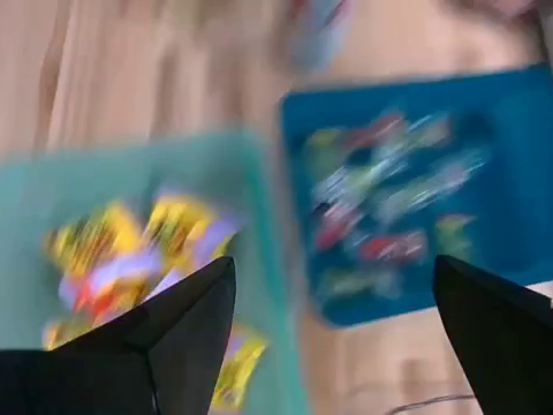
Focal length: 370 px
Input: depth of the surface at (x=332, y=202)
Output: 0.327 m
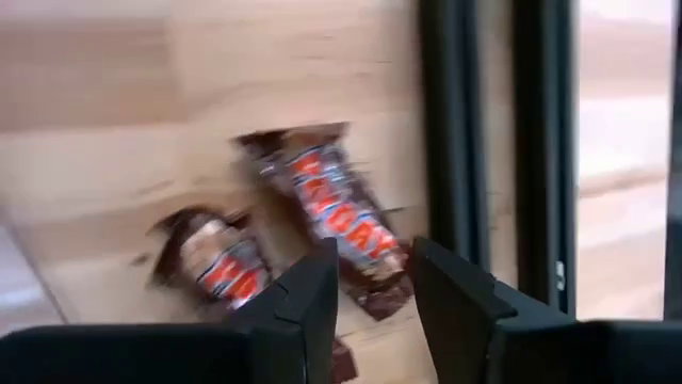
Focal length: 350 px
Input: depth of the surface at (x=71, y=316)
Output: 0.119 m
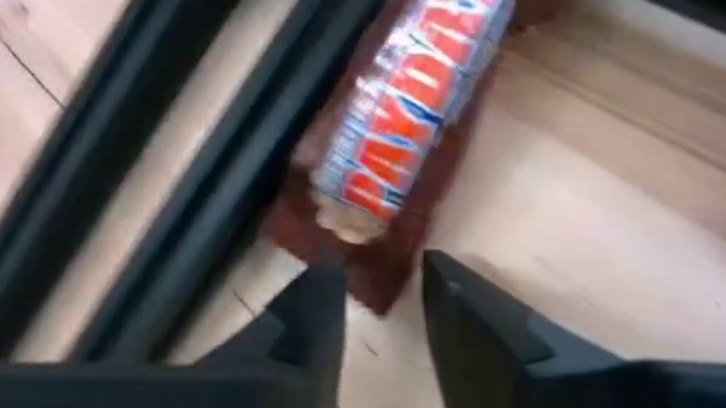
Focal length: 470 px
Input: depth of the surface at (x=504, y=87)
Output: 0.115 m
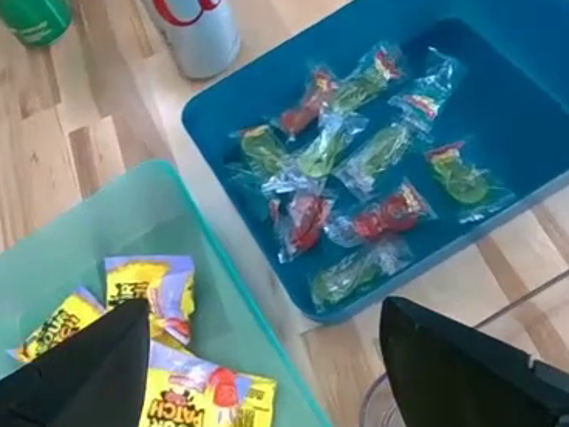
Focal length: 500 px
Input: depth of the surface at (x=39, y=67)
Output: 0.488 m
